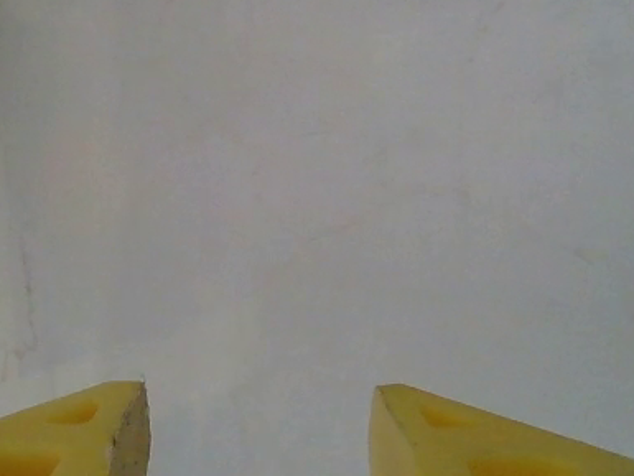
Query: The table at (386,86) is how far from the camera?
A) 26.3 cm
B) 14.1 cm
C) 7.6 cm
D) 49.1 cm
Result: A
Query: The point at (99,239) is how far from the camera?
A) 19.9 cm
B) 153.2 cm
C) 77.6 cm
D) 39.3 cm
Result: D
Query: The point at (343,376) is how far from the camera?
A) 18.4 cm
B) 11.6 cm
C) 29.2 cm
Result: C
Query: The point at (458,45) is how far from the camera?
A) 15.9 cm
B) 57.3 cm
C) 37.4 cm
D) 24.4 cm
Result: D
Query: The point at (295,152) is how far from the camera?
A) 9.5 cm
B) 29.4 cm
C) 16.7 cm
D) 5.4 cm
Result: B
